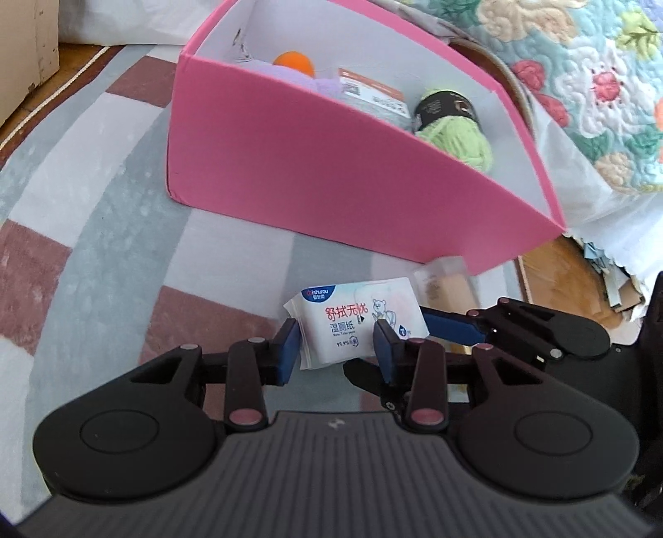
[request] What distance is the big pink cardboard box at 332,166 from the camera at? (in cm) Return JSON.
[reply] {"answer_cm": 15.1}
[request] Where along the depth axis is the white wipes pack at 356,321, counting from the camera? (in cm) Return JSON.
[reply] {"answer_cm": 15.4}
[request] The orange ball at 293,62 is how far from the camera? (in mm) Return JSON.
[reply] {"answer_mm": 239}
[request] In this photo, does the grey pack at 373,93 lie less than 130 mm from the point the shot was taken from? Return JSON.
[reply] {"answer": false}
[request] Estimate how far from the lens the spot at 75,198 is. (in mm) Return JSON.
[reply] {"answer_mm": 143}
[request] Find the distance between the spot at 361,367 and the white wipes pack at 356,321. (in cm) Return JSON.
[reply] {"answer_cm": 2.4}
